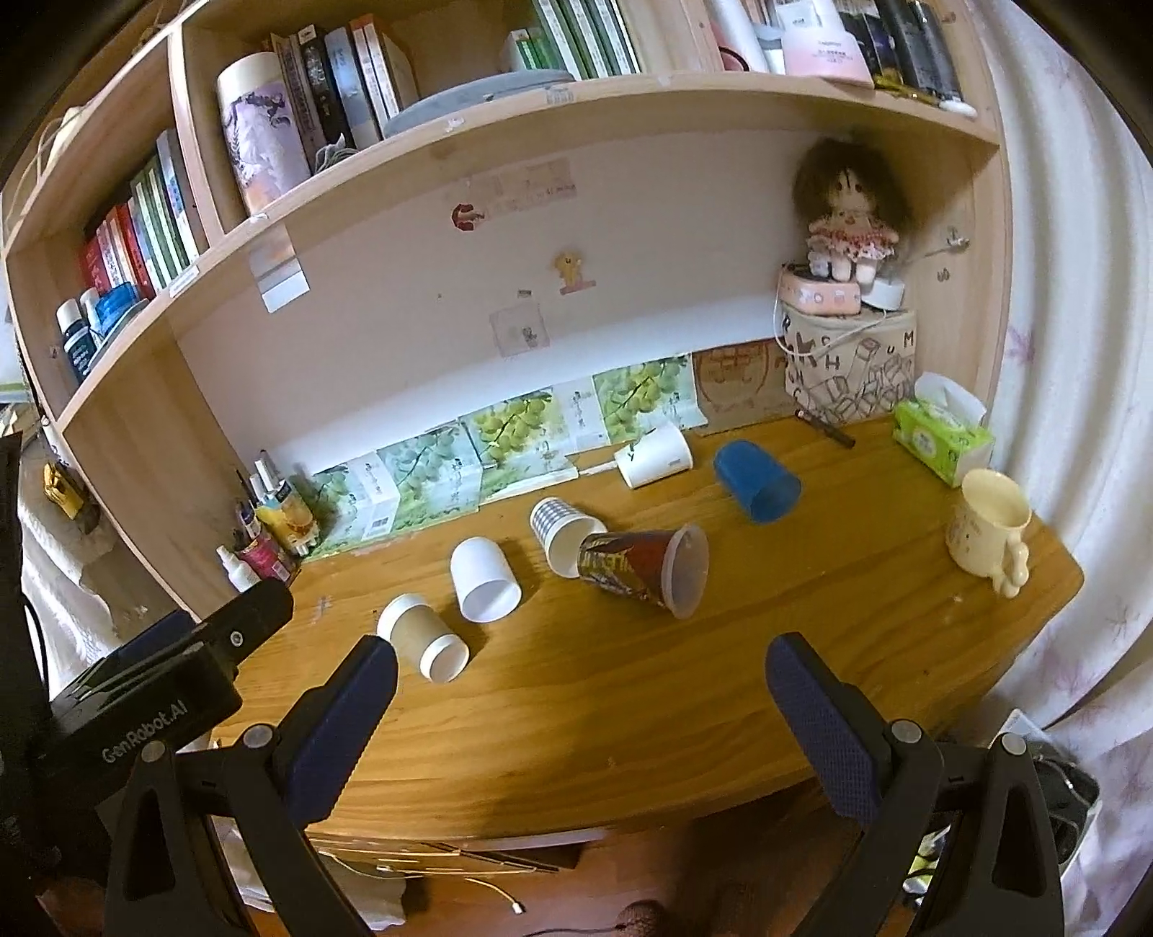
Looking at this image, is the white cup seen at 486,587 too wide for a gripper whose fingers open to 4 cm? True or false?
=> True.
what sideways direction should the blue cup seen at 762,486 move in to be centred in the image horizontally?
=> Left.
To get the green tissue pack to the horizontal middle of the wrist-camera image, which way does it need to be moved sideways?
=> Left.
The white cup seen at 486,587 stays put; if you carried the blue cup seen at 762,486 there, would you move it right or left across the image?
=> Left.
